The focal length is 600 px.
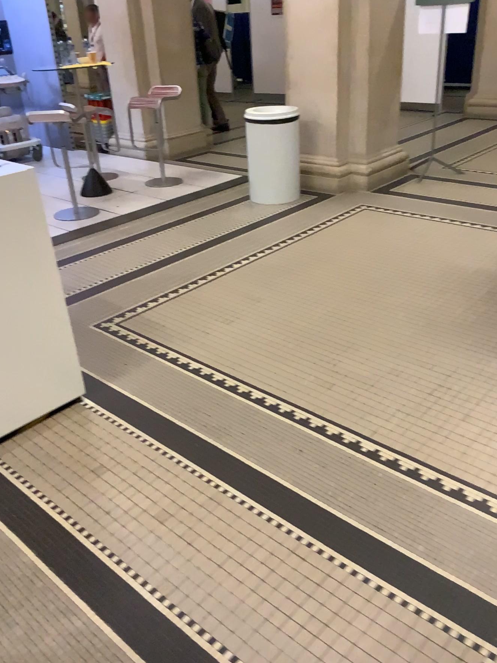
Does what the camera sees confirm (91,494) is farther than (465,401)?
No

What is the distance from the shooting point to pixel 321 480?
2.09 meters

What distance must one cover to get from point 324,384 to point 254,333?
22.8 inches

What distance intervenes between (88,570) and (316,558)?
68cm

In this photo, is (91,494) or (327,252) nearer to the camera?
(91,494)

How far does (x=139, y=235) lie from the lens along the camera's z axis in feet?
15.1

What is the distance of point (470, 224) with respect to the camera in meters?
4.38

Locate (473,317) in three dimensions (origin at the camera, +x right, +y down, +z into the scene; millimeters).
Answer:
(1156, -74, 3079)

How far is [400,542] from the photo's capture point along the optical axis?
5.98 feet

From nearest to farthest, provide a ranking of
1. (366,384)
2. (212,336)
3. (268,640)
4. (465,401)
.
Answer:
(268,640), (465,401), (366,384), (212,336)

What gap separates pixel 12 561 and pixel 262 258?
8.62 feet

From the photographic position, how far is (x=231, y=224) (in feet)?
15.4

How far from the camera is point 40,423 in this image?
246cm

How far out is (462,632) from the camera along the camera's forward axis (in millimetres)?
1544

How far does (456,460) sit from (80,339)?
1941 mm

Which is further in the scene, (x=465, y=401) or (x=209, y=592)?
(x=465, y=401)

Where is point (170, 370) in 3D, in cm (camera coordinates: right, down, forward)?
(-37, 18, 280)

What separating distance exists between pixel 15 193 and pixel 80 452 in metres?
0.98

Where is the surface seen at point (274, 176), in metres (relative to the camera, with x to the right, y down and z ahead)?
(0.21, -1.27, 4.93)

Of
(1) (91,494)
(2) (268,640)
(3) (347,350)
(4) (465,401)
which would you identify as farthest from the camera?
(3) (347,350)

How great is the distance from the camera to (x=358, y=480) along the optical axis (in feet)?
6.82

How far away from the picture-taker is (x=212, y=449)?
227cm

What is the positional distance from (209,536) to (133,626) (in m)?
0.36
